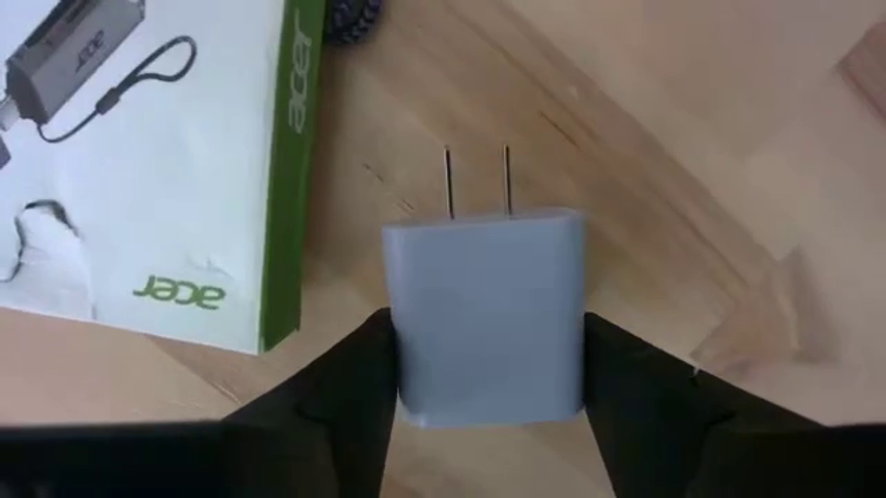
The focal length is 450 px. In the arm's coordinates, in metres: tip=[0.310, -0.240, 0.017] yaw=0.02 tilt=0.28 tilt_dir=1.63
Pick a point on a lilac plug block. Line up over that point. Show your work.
Lilac plug block: pixel (483, 311)
Where the gripper would land: (488, 331)
Error right in the image ≈ -0.002 m
Error up in the image ≈ 0.008 m
Image right, in the arm's axes = (cos(yaw), sin(yaw)) = (cos(0.02), sin(0.02)) = (1.000, 0.020)
Image up, in the arm's axes = (-sin(yaw), cos(yaw)) = (-0.020, 1.000)
Move = error right × image right + error up × image up = -0.002 × (1.000, 0.020) + 0.008 × (-0.020, 1.000) = (-0.002, 0.008) m
Goal = tip + move = (0.310, -0.240) + (-0.002, 0.008) = (0.308, -0.232) m
Distance to move = √((-0.002)² + 0.008²) = 0.008 m
Lined up already (within 0.02 m)? 0.008 < 0.02, so yes
